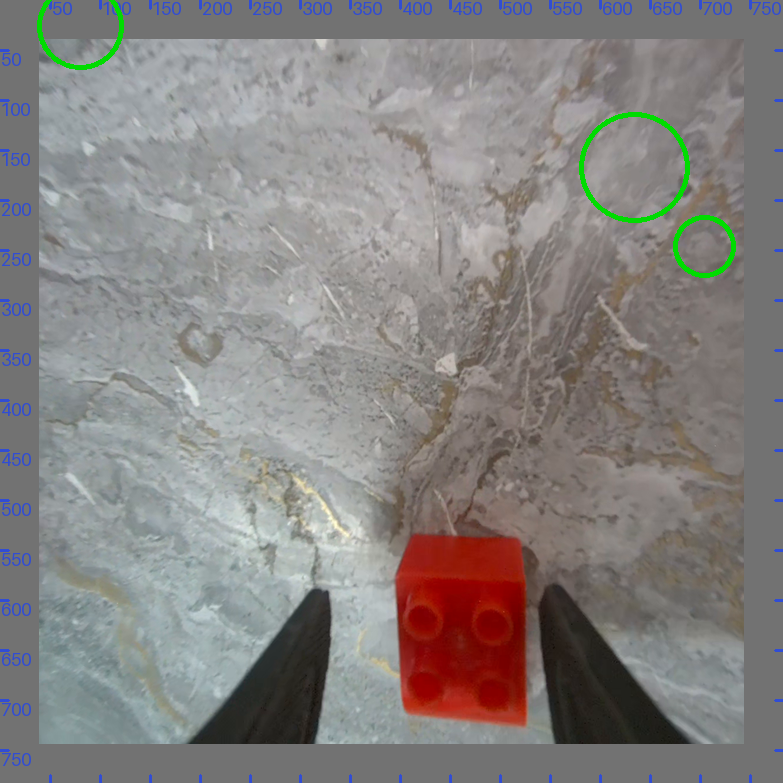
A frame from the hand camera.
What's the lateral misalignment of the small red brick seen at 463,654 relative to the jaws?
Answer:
right by 5 mm
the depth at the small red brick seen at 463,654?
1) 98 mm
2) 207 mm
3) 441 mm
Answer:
1
